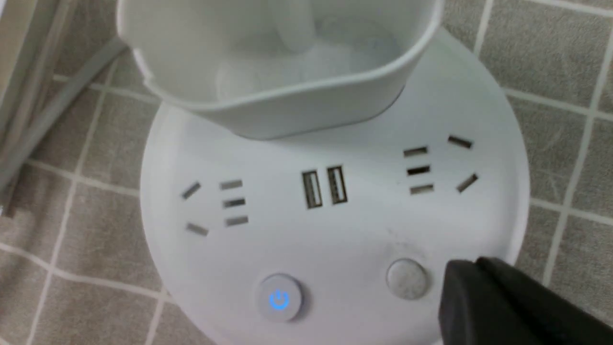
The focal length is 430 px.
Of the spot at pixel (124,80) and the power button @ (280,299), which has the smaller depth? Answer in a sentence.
Depth-wise, of the spot at pixel (124,80) and the power button @ (280,299), the nearer is the power button @ (280,299).
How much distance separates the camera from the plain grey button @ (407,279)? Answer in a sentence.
The z-distance from the camera to the plain grey button @ (407,279) is 14.1 cm.
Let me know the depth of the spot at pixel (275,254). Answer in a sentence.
The spot at pixel (275,254) lies at roughly 14.6 cm from the camera.
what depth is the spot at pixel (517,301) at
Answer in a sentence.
The spot at pixel (517,301) sits 8.7 cm from the camera.
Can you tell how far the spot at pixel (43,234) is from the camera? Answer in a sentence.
The spot at pixel (43,234) sits 18.0 cm from the camera.
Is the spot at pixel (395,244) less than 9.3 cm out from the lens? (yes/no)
No.
